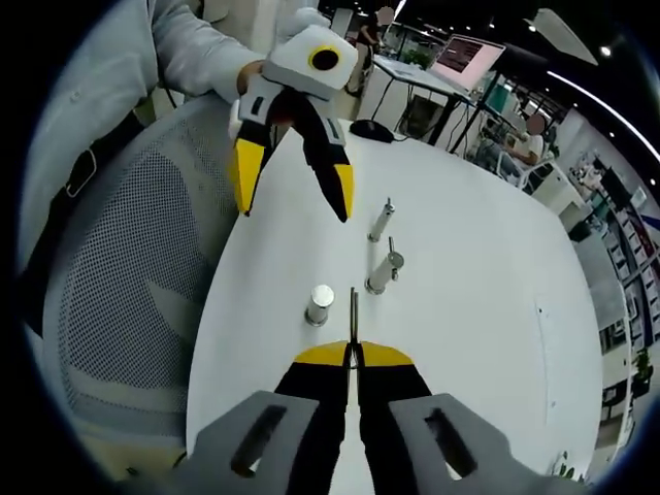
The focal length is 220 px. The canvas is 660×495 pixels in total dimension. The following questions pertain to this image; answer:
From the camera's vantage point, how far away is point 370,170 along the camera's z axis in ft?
1.313

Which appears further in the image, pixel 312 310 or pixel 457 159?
pixel 457 159

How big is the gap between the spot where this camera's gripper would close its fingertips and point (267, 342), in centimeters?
11.8

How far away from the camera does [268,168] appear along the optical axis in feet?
1.128

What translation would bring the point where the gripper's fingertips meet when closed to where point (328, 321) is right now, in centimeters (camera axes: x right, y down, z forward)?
(-2.0, 1.7, 10.6)

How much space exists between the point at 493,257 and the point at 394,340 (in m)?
0.280

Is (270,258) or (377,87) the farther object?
(377,87)

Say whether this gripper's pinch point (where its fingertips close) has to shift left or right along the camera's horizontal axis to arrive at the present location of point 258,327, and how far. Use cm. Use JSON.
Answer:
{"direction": "left", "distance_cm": 9.4}

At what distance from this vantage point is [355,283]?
264 mm

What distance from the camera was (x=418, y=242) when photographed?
32.4cm

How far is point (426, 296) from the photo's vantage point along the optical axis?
275mm

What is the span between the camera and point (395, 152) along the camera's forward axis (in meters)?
0.467

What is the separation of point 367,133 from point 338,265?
35.7 centimetres

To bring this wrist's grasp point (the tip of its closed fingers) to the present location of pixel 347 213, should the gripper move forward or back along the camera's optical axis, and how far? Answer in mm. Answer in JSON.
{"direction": "forward", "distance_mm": 46}

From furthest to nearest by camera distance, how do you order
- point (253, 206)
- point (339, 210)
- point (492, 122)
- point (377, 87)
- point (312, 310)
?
point (492, 122) → point (377, 87) → point (253, 206) → point (312, 310) → point (339, 210)

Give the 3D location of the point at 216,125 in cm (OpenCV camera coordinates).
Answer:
(-18.0, -17.6, 23.4)

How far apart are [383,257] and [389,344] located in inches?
4.63

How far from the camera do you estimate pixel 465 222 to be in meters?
0.388

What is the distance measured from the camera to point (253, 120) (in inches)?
5.06

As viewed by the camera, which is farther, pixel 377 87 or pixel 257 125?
pixel 377 87

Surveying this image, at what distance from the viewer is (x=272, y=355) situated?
0.646ft

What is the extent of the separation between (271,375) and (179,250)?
0.577 feet

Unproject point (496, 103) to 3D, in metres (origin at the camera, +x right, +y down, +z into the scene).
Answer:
(1.258, -1.198, 1.151)

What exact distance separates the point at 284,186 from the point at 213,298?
201 mm

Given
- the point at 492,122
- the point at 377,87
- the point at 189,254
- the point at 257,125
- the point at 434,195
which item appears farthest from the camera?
the point at 492,122

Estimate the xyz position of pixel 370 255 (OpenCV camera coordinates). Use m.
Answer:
(0.037, 0.008, 0.291)

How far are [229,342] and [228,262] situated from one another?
0.318 ft
